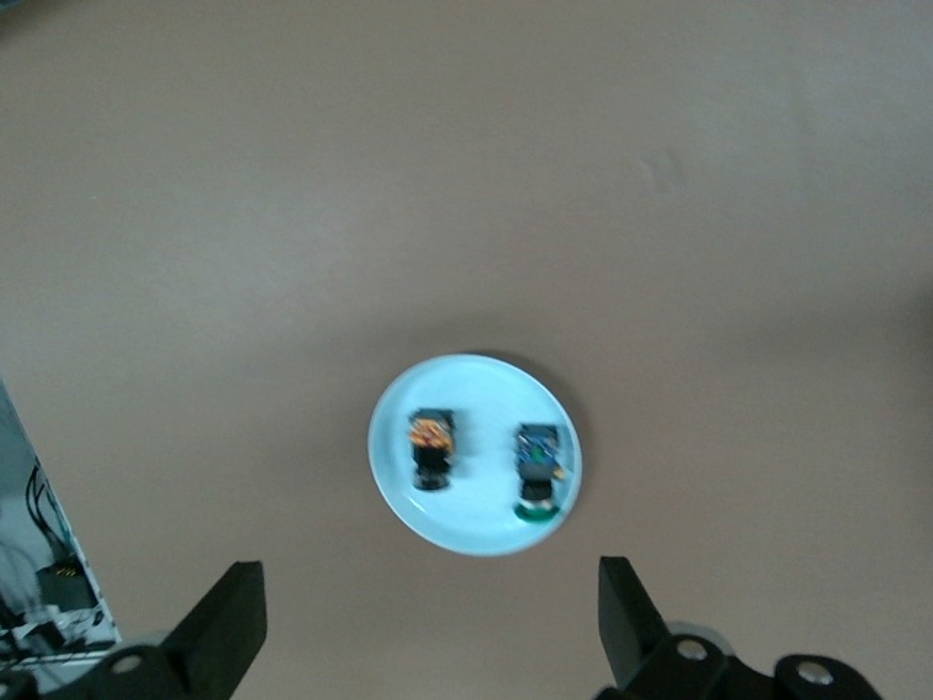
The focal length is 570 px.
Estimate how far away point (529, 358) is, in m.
0.471
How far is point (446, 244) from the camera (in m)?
0.462
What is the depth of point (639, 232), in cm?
42.9
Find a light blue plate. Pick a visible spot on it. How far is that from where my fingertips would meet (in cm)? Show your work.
Where the fingertips would meet: pixel (435, 570), depth ≈ 16.4 cm
Light blue plate: pixel (468, 518), depth ≈ 51.4 cm
Forward = object depth - fingertip depth = 51.4 - 16.4 = 35.0 cm
Right of the fingertips ≈ 0.8 cm
Down from the fingertips ≈ 8.5 cm
Straight-line distance = sqrt(forward^2 + right^2 + down^2) = sqrt(35.0^2 + 0.8^2 + 8.5^2) = 36.0 cm
